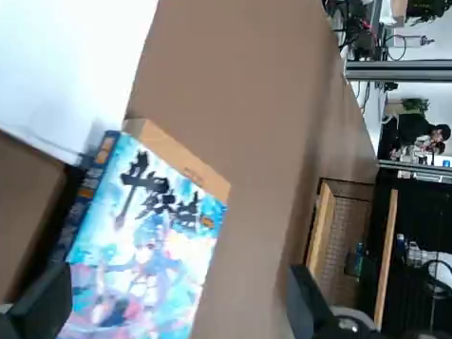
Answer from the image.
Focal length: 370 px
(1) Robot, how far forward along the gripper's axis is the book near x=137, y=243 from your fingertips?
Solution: Close to 0.090 meters.
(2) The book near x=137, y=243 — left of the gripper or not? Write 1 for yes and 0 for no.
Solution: 1
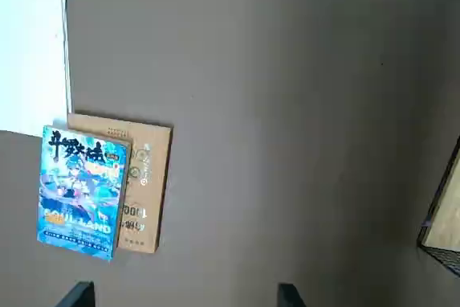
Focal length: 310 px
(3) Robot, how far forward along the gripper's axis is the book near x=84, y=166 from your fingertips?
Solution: Close to 0.359 meters.
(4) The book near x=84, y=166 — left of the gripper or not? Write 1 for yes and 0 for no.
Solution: 1
